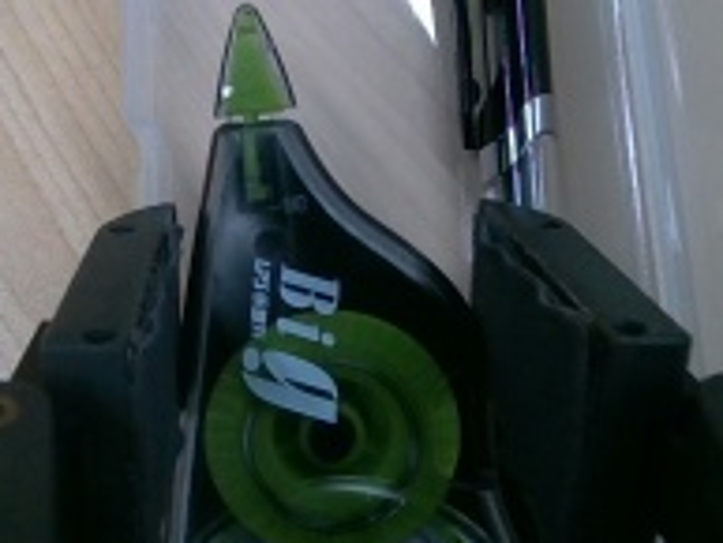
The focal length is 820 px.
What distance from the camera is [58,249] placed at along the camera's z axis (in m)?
0.12

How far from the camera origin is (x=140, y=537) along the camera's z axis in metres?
0.07

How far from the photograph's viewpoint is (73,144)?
127 mm

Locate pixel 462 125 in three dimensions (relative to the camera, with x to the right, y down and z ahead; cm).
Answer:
(1.6, -2.4, 13.6)

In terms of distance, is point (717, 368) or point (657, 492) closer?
point (657, 492)

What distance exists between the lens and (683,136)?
142 millimetres

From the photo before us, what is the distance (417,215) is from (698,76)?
0.06 meters

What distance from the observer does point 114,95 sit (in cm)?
12.9

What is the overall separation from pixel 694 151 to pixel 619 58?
20 millimetres

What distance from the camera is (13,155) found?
125 mm

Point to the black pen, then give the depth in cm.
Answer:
[507,24], 13.1 cm

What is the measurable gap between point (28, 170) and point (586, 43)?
96 mm

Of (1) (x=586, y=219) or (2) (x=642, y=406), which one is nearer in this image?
(2) (x=642, y=406)

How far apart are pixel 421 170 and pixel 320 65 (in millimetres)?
24

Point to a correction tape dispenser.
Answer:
(312, 398)

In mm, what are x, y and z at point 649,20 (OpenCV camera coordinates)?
(49, -43, 144)

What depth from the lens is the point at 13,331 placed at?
123 mm

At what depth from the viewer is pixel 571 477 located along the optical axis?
2.83 inches
